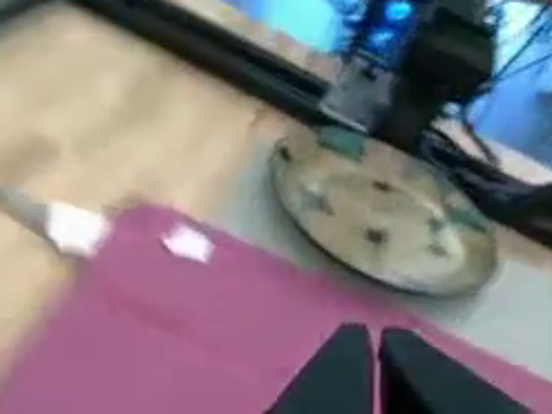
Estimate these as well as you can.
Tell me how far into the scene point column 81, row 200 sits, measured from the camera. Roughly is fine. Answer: Roughly 21 inches
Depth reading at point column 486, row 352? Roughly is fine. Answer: Roughly 22 inches
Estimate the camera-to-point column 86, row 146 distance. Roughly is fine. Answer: Roughly 23 inches
